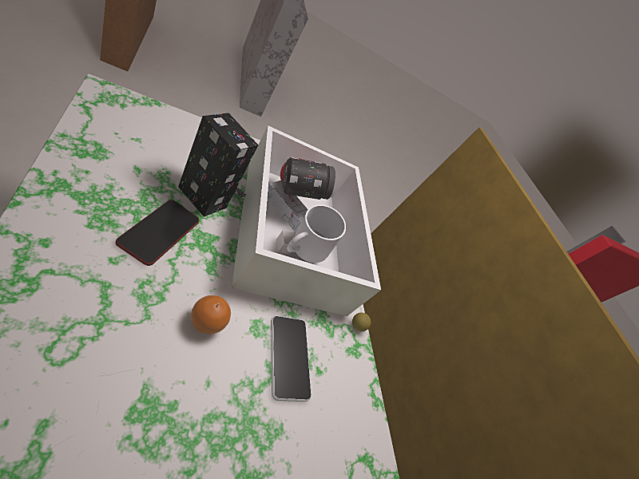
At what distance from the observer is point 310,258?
0.72 m

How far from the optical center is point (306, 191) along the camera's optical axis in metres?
0.73

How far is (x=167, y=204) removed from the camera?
2.194 feet

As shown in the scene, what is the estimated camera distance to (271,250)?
745mm

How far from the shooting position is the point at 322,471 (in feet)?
1.75

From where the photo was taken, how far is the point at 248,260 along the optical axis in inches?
23.16

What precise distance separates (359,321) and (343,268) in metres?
0.13

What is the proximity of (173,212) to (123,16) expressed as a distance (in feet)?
5.29

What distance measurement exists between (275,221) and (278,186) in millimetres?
88

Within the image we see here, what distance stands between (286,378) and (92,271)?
35.5cm

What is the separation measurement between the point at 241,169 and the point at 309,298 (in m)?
0.28

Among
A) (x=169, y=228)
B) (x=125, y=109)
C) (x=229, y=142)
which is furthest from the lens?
(x=125, y=109)

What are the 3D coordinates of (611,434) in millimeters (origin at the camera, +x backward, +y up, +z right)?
(-610, -347, 518)

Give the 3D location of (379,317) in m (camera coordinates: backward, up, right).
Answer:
(-1.223, -0.277, 0.212)

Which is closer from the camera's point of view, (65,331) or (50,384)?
(50,384)

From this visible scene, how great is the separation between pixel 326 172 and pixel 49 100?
151.9 cm

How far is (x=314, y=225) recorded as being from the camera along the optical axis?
2.501 feet

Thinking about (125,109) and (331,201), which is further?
(331,201)

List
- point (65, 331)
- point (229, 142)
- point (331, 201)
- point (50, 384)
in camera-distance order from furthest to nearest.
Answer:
point (331, 201), point (229, 142), point (65, 331), point (50, 384)

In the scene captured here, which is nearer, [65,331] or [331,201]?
[65,331]

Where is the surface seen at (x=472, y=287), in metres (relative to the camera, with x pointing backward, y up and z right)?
(-0.924, -0.128, 0.411)

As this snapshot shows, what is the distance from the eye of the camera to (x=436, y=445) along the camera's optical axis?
906 millimetres

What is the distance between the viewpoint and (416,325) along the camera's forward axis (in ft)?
3.49
